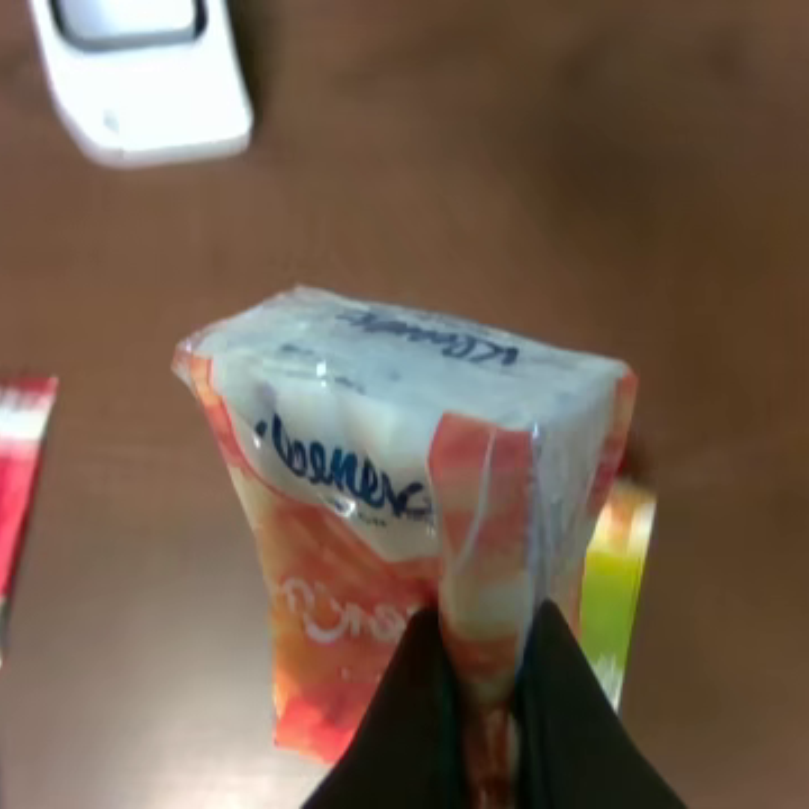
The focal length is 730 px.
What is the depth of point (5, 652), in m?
0.381
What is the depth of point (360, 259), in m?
0.420
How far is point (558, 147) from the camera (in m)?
0.438
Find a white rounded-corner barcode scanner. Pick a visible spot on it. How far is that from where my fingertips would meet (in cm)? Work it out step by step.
Where the fingertips would meet: pixel (470, 669), depth ≈ 9.5 cm
White rounded-corner barcode scanner: pixel (142, 59), depth ≈ 35.0 cm
Forward = object depth - fingertip depth = 35.0 - 9.5 = 25.5 cm
Right of the fingertips ≈ -15.9 cm
Down from the fingertips ≈ -20.0 cm
Total distance = √(forward² + right² + down²) = √(25.5² + (-15.9)² + (-20.0)²) = 36.1 cm
